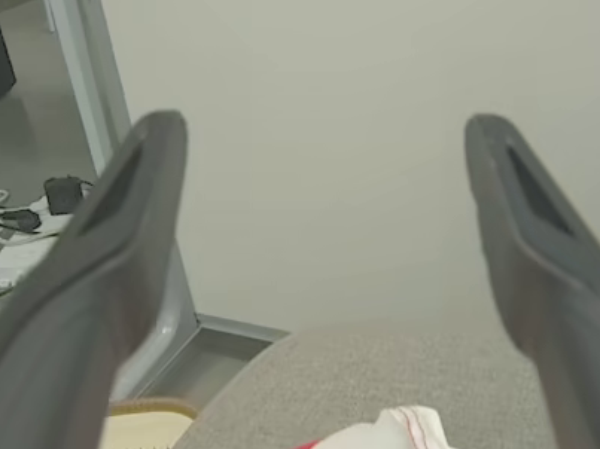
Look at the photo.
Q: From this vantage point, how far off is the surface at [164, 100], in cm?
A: Roughly 77.9 centimetres from the viewpoint.
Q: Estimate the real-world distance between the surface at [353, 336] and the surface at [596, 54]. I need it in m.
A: roughly 0.296 metres
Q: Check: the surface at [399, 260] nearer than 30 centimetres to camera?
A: no
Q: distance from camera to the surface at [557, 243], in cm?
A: Estimated at 7.9 centimetres.
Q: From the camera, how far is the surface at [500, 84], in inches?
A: The surface at [500, 84] sits about 23.5 inches away.
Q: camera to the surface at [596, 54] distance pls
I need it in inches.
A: Around 21.4 inches.
